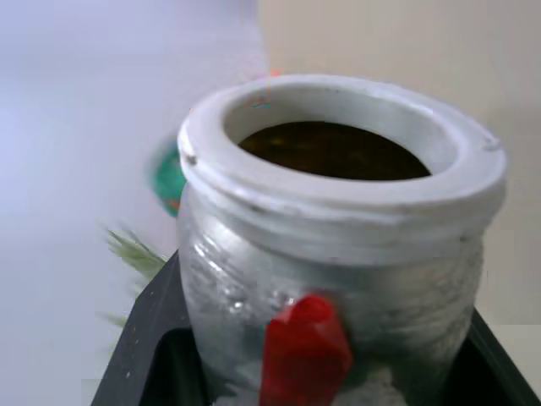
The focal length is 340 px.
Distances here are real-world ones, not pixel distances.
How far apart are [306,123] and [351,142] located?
0.010 meters

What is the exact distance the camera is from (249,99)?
0.206 feet

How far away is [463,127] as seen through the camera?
2.39 inches

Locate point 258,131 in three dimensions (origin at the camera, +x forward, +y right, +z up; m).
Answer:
(0.067, -0.002, 0.015)

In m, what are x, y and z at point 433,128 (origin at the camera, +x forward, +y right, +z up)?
(0.061, 0.030, 0.014)

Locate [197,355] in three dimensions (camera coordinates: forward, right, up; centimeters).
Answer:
(6.1, -1.4, -2.8)

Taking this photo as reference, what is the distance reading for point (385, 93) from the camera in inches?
2.48

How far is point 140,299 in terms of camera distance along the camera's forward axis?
6.5 centimetres

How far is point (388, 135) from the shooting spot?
0.067 m

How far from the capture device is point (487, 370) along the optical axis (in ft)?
0.198

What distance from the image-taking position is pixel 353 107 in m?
0.065

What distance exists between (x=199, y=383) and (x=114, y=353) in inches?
0.64

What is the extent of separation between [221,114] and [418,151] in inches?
1.53

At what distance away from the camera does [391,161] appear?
0.225ft

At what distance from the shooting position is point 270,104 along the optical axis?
0.209 ft

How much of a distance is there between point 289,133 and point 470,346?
0.177 ft

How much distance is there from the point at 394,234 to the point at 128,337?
0.164 ft
